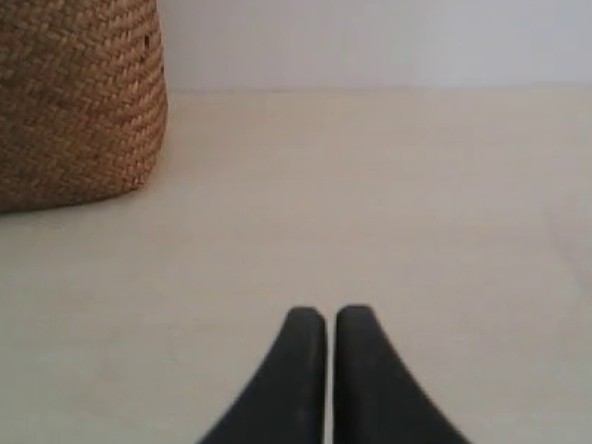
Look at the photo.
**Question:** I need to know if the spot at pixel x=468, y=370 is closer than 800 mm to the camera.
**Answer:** Yes.

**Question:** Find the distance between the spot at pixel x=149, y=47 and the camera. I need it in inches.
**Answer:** About 20 in.

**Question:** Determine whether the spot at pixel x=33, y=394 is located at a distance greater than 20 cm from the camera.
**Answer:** Yes.

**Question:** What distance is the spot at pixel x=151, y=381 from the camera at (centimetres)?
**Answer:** About 39 cm.

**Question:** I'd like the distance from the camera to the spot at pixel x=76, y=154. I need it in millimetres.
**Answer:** About 494 mm.

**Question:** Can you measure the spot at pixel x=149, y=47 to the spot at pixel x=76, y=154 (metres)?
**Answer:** About 0.09 m.

